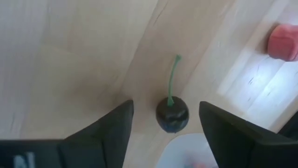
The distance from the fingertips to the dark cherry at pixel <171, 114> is 0.8 cm.
